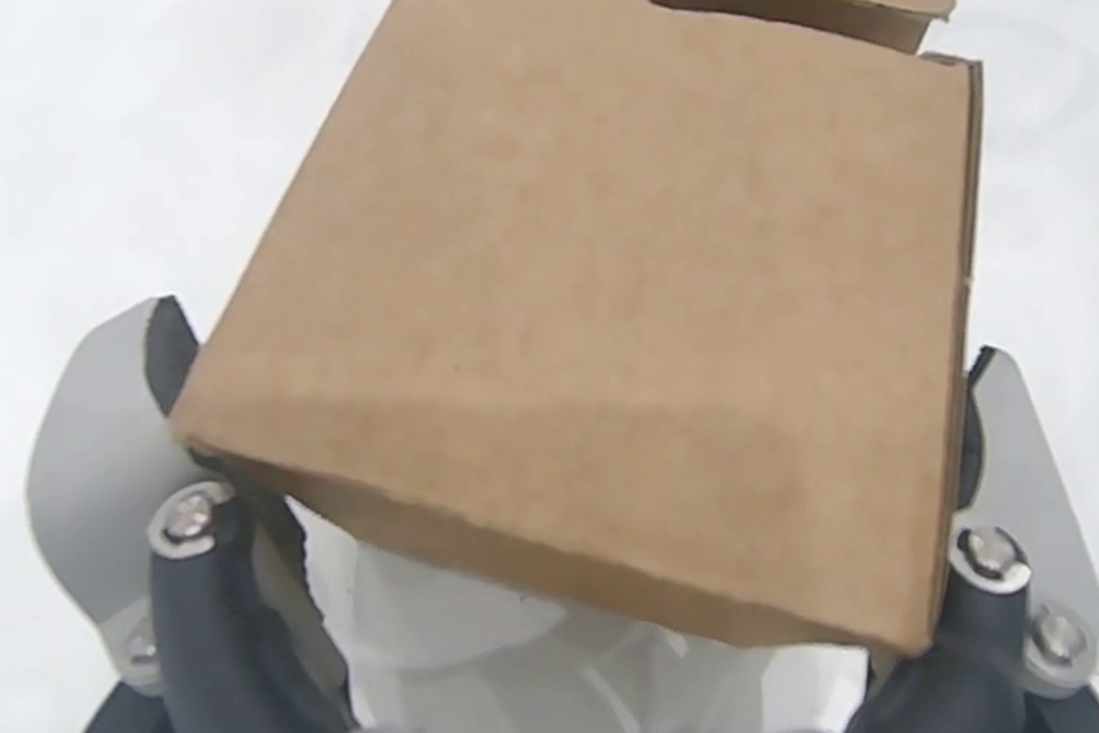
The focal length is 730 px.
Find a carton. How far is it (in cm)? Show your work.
Pixel: (617, 240)
Opposite edges: (298, 170), (963, 327)
Apparent span = √((963 - 298)² + (327 - 170)²) = 683 px
Real span ≈ 8.0 cm
Distance from the camera = focal length × real span / apparent span = 730 × 8.0 / 683 = 8.6 cm
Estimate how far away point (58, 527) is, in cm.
7.9
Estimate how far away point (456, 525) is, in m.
0.07
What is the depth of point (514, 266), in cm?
8.2
